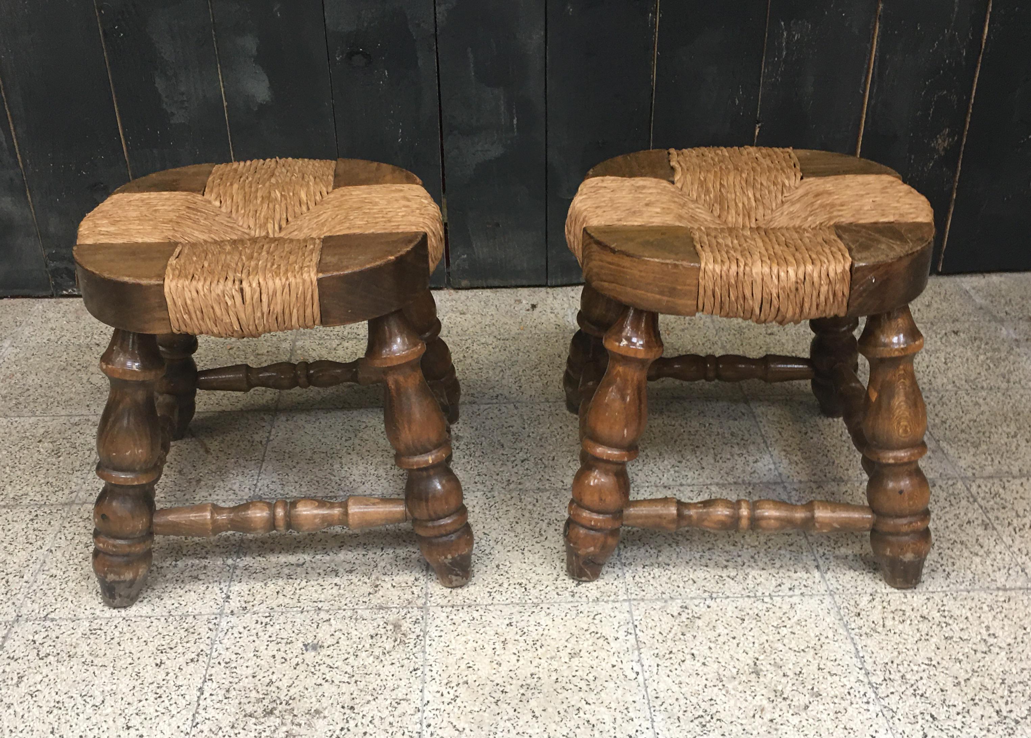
- What's the camera's distance to the woven rope seat located at (751, 233)?
A) 1.47 meters
B) 2.36 meters
- A)
- Camera distance of the surface at (1027, 494)?
A) 0.45 meters
B) 3.32 meters
C) 1.71 meters
D) 0.88 meters
- C)
- Give an estimate of the distance between the wooden seat rim located at (342, 261) and the woven rope seat located at (751, 233).
A) 0.38 meters
B) 0.09 meters
C) 0.19 meters
D) 0.05 meters
- A)
